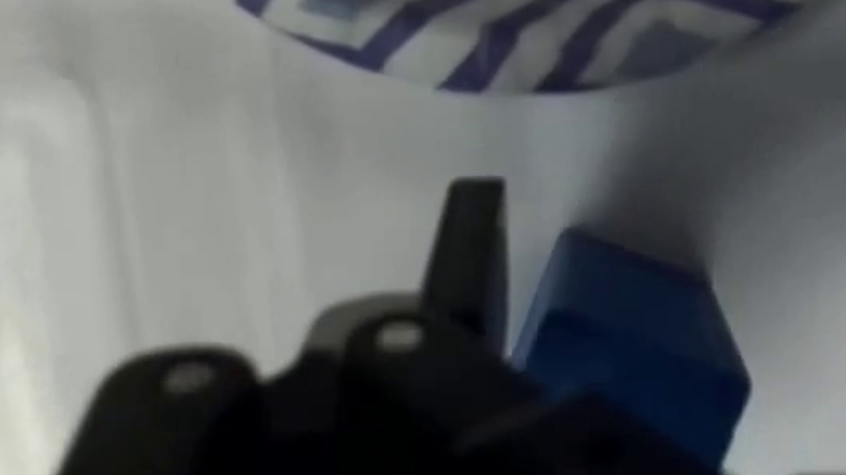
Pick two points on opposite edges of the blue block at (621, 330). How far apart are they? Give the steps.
Actual size ≈ 3.4 cm
Opposite edges: (538, 291), (749, 391)
Apparent size = √((749 − 538)² + (391 − 291)²) = 233 px
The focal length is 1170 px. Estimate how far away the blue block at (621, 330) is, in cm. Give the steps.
Depth = focal length × actual size ÷ apparent size = 1170 × 3.4 ÷ 233 = 17.1 cm
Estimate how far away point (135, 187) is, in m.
0.215
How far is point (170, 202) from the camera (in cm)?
21.5
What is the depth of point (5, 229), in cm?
21.5
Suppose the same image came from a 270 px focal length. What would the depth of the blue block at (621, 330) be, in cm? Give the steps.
Depth = focal length × actual size ÷ apparent size = 270 × 3.4 ÷ 233 = 3.9 cm
